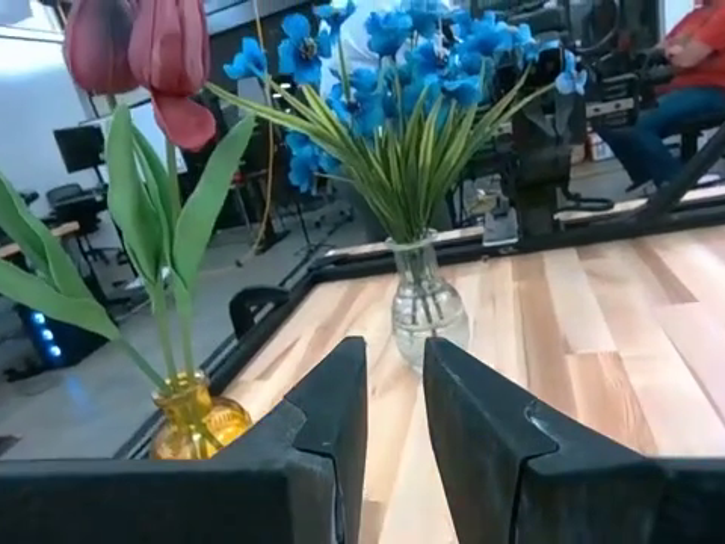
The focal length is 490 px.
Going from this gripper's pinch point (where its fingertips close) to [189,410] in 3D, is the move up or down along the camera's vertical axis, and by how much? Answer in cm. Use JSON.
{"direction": "down", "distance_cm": 6.3}

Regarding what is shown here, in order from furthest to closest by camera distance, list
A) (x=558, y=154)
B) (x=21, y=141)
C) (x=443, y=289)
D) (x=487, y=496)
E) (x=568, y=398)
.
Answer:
(x=21, y=141)
(x=558, y=154)
(x=443, y=289)
(x=568, y=398)
(x=487, y=496)

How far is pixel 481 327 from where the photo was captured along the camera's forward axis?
54.3 centimetres

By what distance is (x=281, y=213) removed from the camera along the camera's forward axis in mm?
5071

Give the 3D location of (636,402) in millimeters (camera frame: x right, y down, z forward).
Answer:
(205, 98, 369)

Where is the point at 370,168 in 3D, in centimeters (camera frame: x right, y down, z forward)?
(0.6, -8.2, 38.8)

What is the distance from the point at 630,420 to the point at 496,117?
25.0 cm

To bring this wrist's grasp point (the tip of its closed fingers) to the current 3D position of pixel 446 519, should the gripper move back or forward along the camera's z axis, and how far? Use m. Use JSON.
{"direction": "forward", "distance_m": 0.200}

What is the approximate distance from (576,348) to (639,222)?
12.55 inches

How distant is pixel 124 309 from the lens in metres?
3.886

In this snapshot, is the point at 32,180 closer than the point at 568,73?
No

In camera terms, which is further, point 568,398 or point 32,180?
point 32,180

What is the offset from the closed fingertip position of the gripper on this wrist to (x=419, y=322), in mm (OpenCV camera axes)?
(44, 26, 340)

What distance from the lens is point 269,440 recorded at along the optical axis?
6.2 cm

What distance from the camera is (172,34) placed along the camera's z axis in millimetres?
200

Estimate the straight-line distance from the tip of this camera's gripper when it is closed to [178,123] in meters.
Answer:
0.149

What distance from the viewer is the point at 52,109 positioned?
171.01 inches

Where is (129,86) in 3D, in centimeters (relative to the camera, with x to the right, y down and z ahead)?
(-10.5, -8.3, 21.6)

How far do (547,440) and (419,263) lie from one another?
0.381m

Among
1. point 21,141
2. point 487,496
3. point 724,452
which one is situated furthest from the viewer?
point 21,141

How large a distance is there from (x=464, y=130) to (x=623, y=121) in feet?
0.933

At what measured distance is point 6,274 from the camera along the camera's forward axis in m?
0.226

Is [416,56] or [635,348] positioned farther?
[635,348]

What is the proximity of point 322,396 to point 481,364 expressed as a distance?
3.2cm

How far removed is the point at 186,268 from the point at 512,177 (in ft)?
1.811

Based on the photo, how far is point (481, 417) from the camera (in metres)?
0.070

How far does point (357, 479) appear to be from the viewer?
7.7 centimetres
